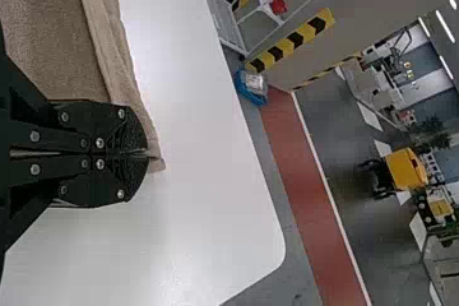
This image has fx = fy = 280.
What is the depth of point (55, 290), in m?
0.188
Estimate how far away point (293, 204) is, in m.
2.194
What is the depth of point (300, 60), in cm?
241.8
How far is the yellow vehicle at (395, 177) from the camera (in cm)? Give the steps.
Actual span ≈ 52.1 cm
Edges: (388, 156), (400, 190)
Span in the image = √((400 − 388)² + (190 − 156)²) = 36 px
Distance = focal length × actual span ÷ span in the image = 280 × 52.1 ÷ 36 = 405.2 cm
